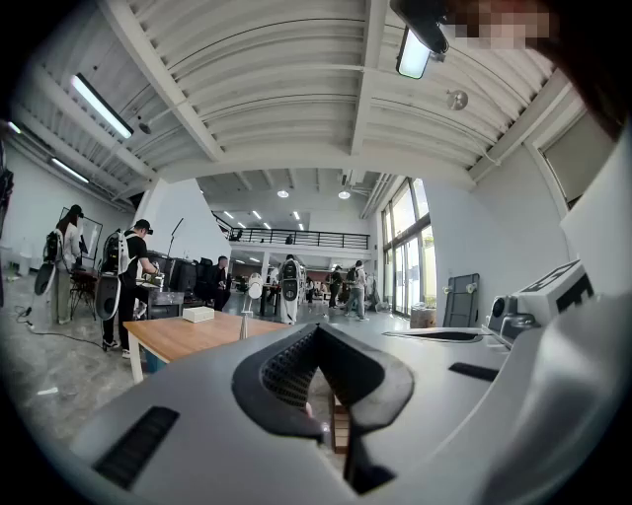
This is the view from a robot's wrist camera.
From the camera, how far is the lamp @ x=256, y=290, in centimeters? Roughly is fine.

That's 57 cm.

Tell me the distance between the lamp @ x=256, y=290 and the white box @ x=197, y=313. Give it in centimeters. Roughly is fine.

About 88 cm, straight-line.

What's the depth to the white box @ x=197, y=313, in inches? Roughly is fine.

It's about 38 in away.

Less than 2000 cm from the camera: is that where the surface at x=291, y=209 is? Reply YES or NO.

YES

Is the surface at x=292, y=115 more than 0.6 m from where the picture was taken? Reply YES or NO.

YES

